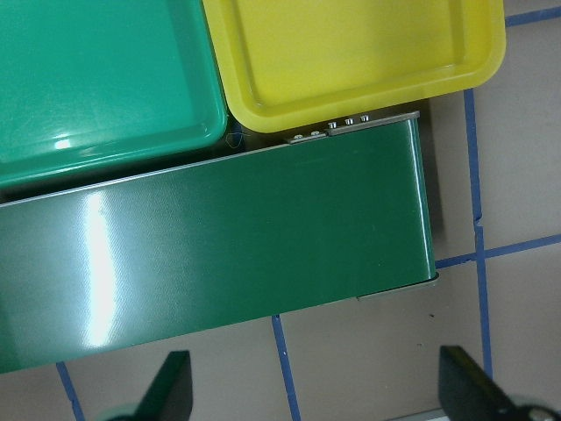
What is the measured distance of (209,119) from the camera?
383 millimetres

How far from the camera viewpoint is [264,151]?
1.116 feet

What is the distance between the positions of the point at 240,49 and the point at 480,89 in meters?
0.24

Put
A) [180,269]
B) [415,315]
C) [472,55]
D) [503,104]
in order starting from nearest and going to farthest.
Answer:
[180,269] → [472,55] → [503,104] → [415,315]

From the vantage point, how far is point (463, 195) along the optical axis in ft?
1.44

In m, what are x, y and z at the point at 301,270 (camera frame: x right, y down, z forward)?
(0.017, 0.054, 0.366)

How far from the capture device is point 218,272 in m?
0.36

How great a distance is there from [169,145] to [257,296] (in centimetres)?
16.0

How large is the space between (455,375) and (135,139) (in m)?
0.35

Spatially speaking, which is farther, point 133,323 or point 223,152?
point 223,152

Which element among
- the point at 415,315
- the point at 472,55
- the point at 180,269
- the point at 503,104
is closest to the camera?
the point at 180,269

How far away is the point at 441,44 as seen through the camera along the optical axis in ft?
1.30

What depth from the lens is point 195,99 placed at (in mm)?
390

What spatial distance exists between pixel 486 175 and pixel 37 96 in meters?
0.46

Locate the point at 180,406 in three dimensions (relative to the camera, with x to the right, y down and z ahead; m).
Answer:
(-0.032, 0.062, 0.129)

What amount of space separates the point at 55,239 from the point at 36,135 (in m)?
0.12

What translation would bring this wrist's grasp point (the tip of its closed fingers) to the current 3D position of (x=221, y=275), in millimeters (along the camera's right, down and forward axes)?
(-66, 0, 202)

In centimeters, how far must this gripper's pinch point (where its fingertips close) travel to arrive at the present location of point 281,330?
30.7

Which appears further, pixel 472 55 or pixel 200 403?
pixel 200 403

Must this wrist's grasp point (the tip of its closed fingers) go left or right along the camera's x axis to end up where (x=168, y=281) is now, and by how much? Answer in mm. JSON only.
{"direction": "left", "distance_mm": 112}

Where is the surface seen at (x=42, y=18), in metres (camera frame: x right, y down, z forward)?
(-0.217, -0.173, 0.366)

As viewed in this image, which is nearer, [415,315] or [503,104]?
[503,104]

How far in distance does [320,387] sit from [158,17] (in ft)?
1.41

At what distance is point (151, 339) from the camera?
0.37m

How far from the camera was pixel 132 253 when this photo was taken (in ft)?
1.15

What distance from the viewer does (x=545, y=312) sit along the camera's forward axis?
481 millimetres

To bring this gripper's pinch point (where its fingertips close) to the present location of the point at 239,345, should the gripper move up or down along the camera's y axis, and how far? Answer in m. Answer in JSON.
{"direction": "down", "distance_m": 0.094}
